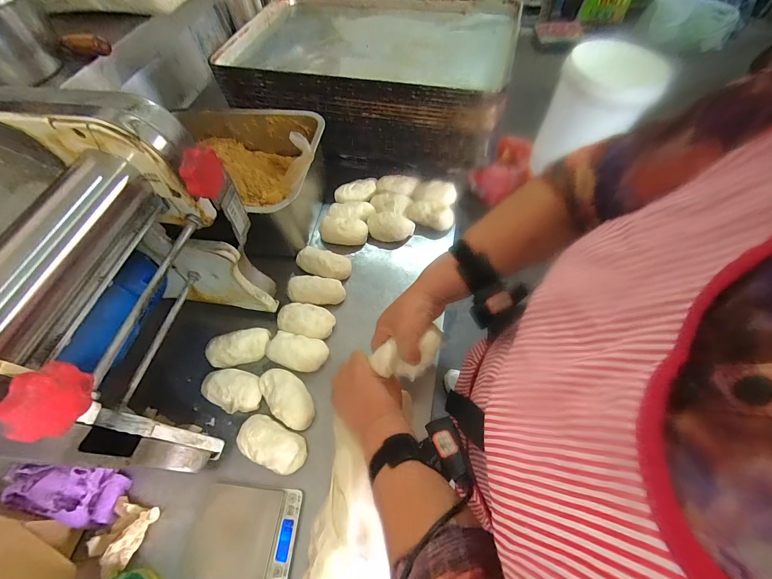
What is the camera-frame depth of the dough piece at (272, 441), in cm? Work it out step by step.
Opposite edges: (240, 427), (303, 464)
True size across the line of sight ≈ 10.0 cm
Size in the image = √((303 − 240)² + (464 − 427)²) = 73 px
Focal length ≈ 330 px
Depth = focal length × true size / size in the image = 330 × 10.0 / 73 = 45.2 cm
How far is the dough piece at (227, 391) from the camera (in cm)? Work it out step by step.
Opposite edges: (201, 392), (261, 393)
True size across the line of sight ≈ 8.9 cm
Size in the image = √((261 − 201)² + (393 − 392)²) = 60 px
Depth = focal length × true size / size in the image = 330 × 8.9 / 60 = 49.0 cm
